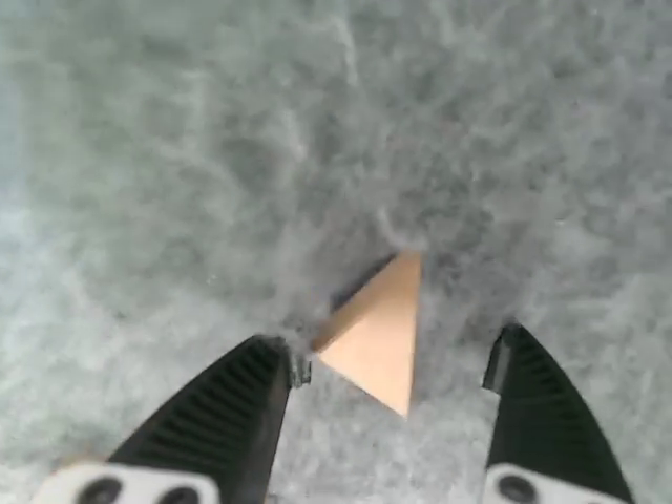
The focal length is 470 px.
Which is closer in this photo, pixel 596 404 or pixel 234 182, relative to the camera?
pixel 234 182

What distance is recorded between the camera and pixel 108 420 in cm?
14.0

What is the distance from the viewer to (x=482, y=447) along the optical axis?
139mm

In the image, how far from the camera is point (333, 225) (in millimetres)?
109

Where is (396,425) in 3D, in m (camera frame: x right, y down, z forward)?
(0.014, 0.050, 0.136)

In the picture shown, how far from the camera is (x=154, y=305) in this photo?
0.121 m

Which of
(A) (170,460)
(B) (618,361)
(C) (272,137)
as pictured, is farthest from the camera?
(B) (618,361)

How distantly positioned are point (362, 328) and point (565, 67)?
0.071m

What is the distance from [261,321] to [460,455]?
0.236 ft

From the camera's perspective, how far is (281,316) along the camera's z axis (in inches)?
4.75

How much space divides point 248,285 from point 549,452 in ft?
0.242

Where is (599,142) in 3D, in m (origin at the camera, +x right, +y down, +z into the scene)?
(0.053, -0.023, 0.099)

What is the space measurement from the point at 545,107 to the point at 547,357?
5.4 cm

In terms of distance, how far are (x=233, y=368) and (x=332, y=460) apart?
0.194ft

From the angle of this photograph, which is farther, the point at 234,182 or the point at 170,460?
the point at 234,182

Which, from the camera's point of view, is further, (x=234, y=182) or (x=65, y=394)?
(x=65, y=394)

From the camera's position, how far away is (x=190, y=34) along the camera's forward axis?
0.301ft

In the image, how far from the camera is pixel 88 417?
5.50 inches

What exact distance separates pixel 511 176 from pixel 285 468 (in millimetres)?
108

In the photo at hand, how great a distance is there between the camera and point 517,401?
93 mm

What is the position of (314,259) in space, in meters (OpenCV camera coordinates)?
(-0.008, 0.002, 0.113)

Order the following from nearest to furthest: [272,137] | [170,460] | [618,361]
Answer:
[170,460] → [272,137] → [618,361]

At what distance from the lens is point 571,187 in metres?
0.104
